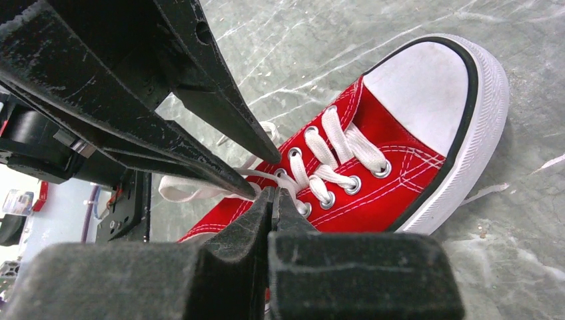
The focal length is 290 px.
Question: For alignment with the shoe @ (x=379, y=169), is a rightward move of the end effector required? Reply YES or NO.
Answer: YES

